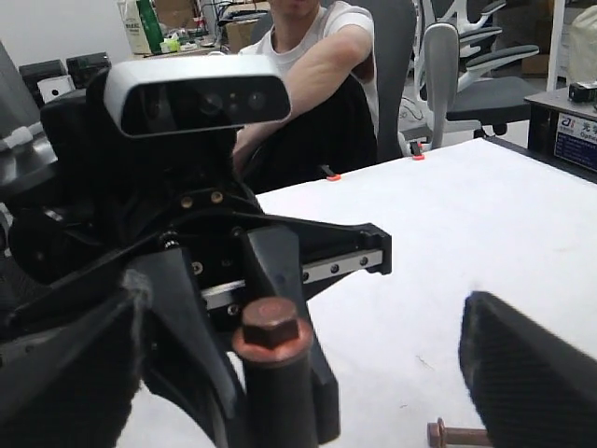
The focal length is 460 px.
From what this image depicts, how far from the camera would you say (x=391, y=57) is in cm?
113.5

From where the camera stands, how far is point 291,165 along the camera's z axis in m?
0.848

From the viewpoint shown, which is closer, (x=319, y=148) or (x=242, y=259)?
(x=242, y=259)

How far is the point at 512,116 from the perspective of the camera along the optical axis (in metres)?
1.810

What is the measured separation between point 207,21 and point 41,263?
2.748 metres

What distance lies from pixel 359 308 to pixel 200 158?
0.274 metres

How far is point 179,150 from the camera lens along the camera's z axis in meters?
0.193

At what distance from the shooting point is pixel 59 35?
3.043m

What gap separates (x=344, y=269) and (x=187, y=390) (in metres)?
0.075

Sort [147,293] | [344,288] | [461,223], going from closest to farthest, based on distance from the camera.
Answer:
1. [147,293]
2. [344,288]
3. [461,223]

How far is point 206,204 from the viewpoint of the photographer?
193mm

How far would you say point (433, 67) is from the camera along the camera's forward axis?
1.225 metres

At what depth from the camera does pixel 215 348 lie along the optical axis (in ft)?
0.442

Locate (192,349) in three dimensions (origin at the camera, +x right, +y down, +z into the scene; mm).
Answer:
(-32, 43, 134)

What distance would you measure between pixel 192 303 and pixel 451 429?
0.237 meters

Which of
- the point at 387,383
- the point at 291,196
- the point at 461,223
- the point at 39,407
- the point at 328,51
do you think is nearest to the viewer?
the point at 39,407

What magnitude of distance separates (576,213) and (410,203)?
0.609ft

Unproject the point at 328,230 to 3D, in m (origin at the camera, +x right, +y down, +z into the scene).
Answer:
(0.010, 0.011, 0.182)

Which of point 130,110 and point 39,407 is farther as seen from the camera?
point 130,110

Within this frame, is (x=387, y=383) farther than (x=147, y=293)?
Yes

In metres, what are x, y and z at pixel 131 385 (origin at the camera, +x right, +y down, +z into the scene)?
(-0.044, 0.046, 0.117)

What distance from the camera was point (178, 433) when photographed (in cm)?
33.2

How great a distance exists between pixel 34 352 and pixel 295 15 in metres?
1.005
